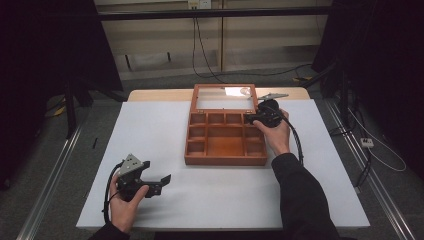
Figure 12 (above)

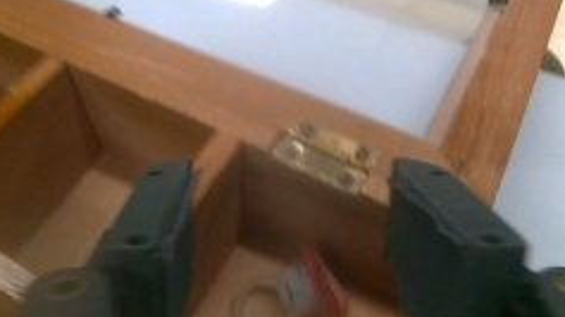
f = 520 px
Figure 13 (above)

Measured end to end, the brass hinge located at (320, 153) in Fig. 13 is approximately 2.5 centimetres.
